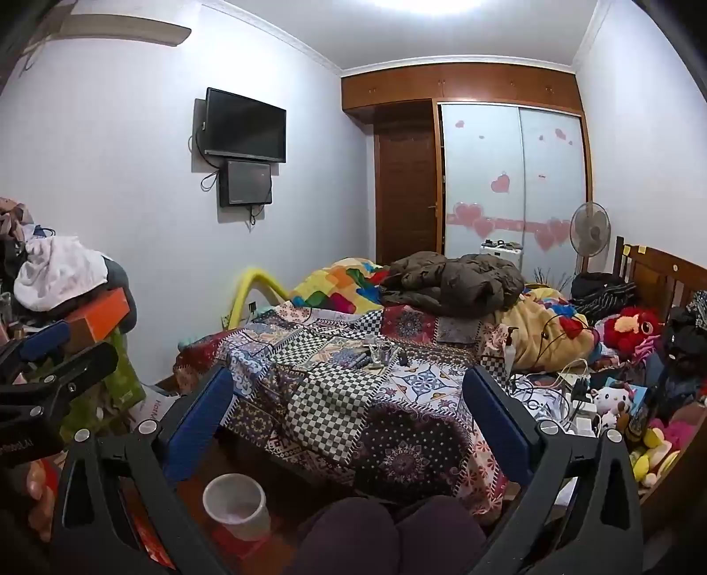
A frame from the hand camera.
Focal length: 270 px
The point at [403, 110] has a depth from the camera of 2.41 m.
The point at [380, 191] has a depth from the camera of 3.21 m.
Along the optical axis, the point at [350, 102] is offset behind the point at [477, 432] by 1.89 m.
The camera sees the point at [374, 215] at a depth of 3.33 m.
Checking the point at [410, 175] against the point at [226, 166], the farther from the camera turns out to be the point at [410, 175].
